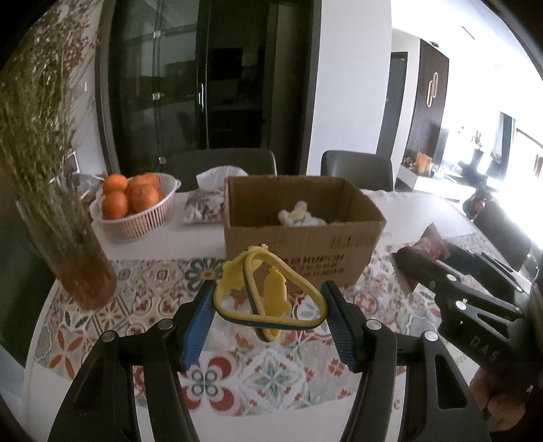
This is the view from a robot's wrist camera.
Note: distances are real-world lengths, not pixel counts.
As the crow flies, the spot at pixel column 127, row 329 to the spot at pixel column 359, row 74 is 68.8 inches.
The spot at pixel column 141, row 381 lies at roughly 7.8 inches from the camera.
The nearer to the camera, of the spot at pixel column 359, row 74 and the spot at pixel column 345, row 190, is the spot at pixel column 345, row 190.
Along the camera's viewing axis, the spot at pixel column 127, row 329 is 10.2 inches out.
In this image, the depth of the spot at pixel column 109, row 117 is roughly 40.5 inches.
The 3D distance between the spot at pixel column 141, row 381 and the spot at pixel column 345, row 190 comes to 18.9 inches.
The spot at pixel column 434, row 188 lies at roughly 86.4 inches from the camera.
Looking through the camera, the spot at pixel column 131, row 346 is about 2.4 inches away.
